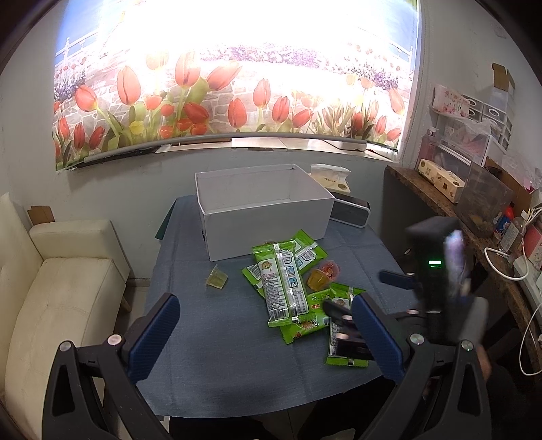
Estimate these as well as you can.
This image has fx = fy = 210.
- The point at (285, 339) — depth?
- Around 0.306 m.
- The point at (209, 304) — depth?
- Around 0.350 m.
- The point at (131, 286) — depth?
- Around 0.989 m.
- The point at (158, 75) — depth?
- Around 0.421 m.
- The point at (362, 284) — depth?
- Around 0.406 m.
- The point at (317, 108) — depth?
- Around 0.619 m.
